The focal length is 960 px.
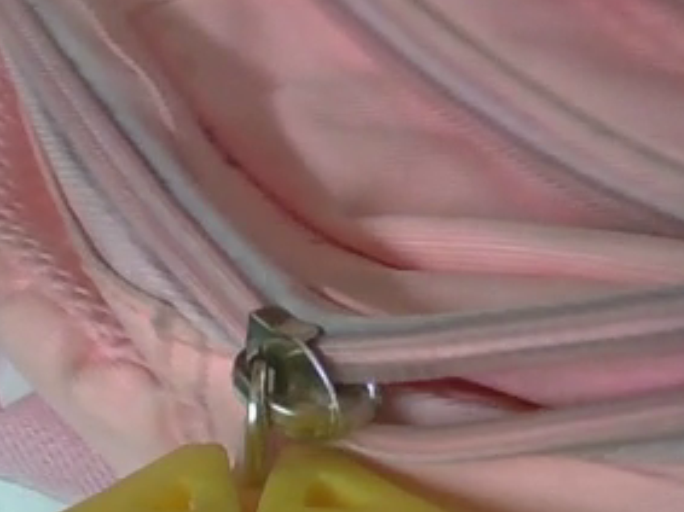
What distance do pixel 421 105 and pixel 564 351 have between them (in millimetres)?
45

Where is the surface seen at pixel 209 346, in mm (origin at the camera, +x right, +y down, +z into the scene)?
(-15, 10, 108)

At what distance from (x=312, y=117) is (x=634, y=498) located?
64 millimetres

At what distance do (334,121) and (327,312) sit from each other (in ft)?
0.127

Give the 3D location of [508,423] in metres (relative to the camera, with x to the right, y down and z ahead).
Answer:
(0.016, 0.017, 0.100)

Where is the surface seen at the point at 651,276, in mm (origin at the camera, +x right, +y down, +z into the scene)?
(32, 2, 105)

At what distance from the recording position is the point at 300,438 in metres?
0.097

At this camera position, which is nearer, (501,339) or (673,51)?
(501,339)

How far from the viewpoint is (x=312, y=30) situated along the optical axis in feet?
0.472

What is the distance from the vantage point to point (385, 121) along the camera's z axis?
13.0 cm

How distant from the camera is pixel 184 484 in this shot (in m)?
0.084

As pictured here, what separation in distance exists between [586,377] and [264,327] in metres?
0.033

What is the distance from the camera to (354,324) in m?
0.101

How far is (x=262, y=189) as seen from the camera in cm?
12.4

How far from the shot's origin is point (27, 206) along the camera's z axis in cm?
14.0

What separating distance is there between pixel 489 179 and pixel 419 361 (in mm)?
32

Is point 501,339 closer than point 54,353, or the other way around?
point 501,339

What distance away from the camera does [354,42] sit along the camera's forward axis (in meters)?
0.139

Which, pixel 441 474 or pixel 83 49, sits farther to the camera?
pixel 83 49

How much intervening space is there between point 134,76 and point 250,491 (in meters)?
0.066

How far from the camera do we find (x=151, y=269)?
0.114 metres
